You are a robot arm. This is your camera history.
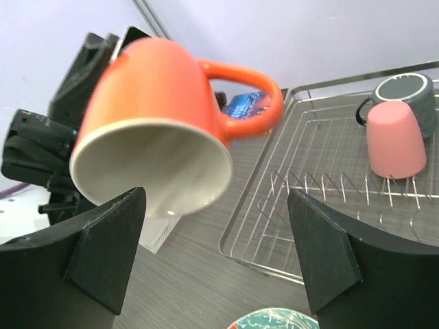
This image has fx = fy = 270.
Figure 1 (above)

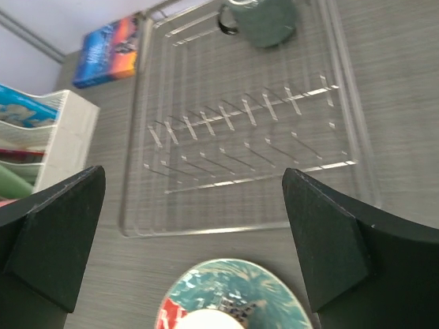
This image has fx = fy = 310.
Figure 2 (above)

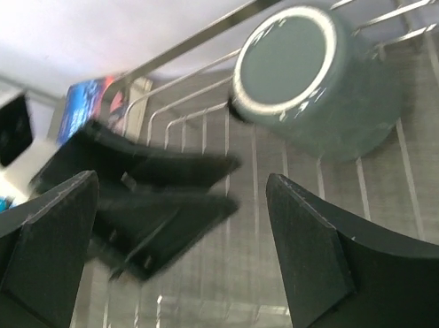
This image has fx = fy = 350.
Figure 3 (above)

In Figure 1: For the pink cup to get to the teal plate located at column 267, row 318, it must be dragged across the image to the left.
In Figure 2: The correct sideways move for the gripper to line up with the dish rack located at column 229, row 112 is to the right.
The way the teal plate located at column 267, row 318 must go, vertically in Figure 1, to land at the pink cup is up.
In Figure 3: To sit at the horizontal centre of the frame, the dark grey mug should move left.
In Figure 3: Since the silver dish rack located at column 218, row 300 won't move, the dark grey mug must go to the left in the image to meet it.
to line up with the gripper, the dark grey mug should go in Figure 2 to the left.
